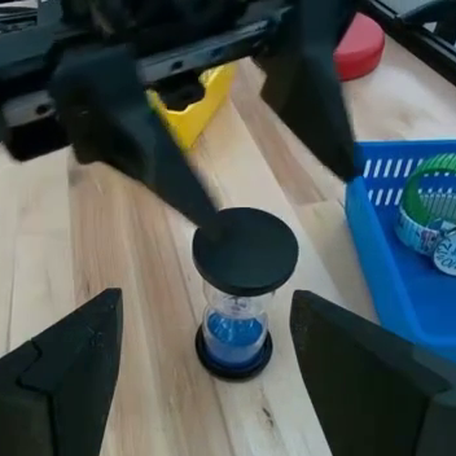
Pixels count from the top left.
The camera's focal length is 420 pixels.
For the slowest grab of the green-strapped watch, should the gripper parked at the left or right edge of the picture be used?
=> Left.
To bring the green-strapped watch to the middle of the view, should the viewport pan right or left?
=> Right.
